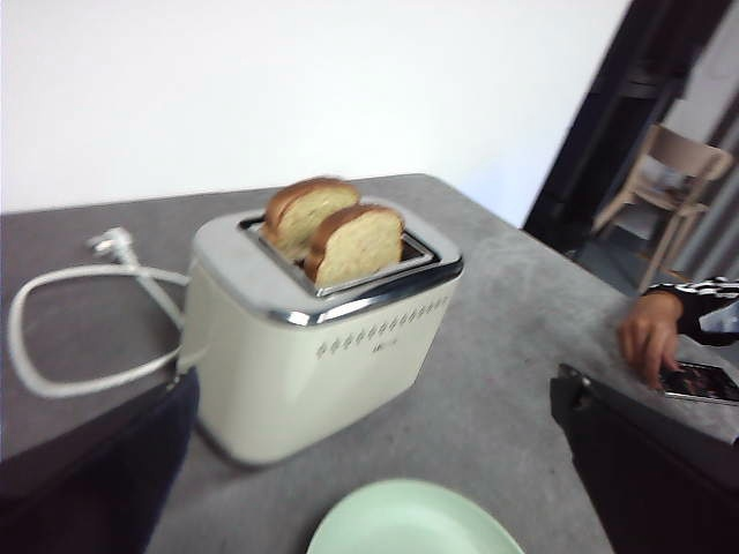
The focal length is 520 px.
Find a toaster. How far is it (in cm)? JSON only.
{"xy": [296, 358], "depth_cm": 40.1}
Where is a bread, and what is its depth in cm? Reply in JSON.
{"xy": [298, 208], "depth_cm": 45.4}
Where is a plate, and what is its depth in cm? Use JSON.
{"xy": [394, 516], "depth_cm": 46.2}
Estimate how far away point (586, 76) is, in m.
1.587
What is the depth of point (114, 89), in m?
0.694
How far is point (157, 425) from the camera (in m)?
0.107
